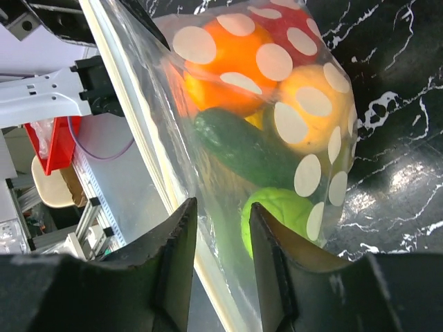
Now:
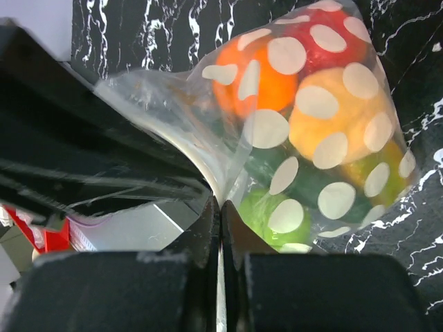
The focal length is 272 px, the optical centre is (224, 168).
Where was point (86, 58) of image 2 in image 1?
out of view
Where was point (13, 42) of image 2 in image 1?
moved
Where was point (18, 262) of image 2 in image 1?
[16, 161]
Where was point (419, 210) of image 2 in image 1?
[417, 255]
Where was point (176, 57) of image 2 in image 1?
hidden
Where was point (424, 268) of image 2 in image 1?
hidden
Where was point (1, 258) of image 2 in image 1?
[2, 153]
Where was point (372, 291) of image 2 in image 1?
on the gripper
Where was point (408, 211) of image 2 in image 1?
[405, 252]
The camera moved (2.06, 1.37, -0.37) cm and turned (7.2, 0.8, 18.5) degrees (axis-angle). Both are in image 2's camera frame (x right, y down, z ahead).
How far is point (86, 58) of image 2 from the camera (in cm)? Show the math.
In image 1: out of view, so can't triangulate
Depth ≈ 56.3 cm
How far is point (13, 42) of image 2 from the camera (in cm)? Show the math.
In image 1: it moved, so can't triangulate
Depth ≈ 11.7 cm
